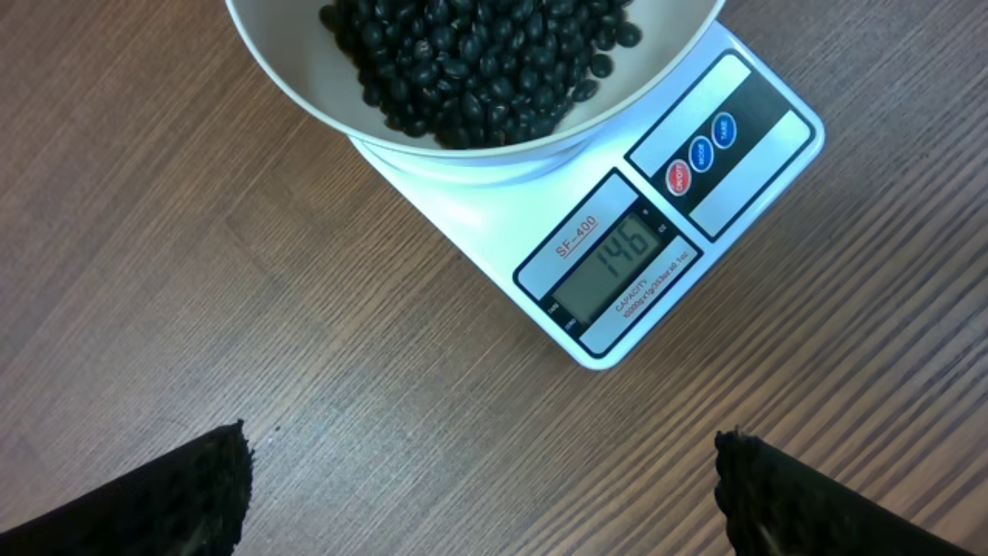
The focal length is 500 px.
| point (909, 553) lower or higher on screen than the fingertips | lower |
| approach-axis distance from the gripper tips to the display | 13 centimeters |
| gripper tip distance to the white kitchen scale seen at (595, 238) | 14 centimeters |
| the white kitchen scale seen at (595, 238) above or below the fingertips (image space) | above |
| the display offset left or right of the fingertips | right by 5 centimeters |
